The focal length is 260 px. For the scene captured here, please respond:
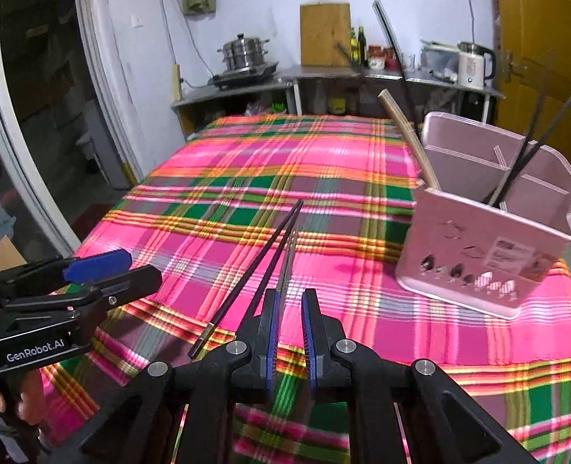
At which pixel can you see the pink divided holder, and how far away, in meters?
[485, 228], 0.141 meters

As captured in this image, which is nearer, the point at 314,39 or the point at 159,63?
the point at 159,63

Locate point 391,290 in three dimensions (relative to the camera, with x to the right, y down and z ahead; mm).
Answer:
(99, 55, 223)

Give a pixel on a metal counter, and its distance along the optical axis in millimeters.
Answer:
[331,74], 1055 millimeters

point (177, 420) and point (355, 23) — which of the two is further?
point (355, 23)

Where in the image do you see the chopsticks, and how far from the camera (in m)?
(286,257), 0.273 m

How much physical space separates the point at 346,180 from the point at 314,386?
0.33 metres

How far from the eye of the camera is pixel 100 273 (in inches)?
6.16

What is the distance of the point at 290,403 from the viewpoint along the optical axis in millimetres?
162

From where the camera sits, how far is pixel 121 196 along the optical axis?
1.84 m

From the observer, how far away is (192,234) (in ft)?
1.07

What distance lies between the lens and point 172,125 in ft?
4.40

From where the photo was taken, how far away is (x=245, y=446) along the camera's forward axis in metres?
0.14

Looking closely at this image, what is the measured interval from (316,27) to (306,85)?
0.42 meters

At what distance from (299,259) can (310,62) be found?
154.0 cm

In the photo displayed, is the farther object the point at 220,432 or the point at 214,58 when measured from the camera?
the point at 214,58

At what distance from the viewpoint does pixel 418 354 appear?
0.560 ft

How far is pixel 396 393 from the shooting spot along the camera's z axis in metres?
0.06

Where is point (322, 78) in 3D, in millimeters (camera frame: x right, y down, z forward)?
(176, -744, 1070)

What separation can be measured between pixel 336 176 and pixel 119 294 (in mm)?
324
